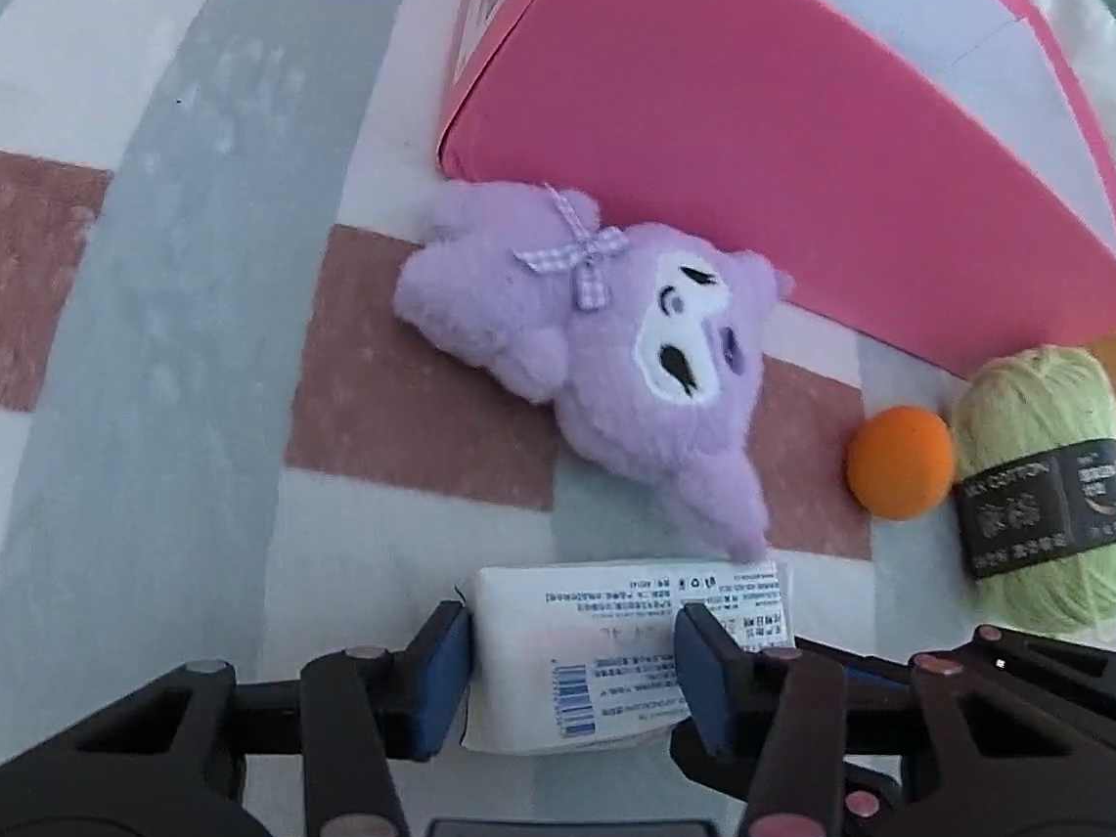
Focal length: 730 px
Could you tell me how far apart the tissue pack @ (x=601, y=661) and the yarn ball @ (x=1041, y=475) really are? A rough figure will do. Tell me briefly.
approx 20 centimeters
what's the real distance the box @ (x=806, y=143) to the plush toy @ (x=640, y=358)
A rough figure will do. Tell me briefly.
My estimate is 8 centimeters.
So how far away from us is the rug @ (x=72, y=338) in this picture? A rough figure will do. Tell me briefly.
It's about 14 centimeters away.
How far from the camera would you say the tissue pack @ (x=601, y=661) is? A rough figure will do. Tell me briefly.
Approximately 15 centimeters.
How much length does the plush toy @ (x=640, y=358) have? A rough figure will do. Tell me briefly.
I'd say 10 centimeters.
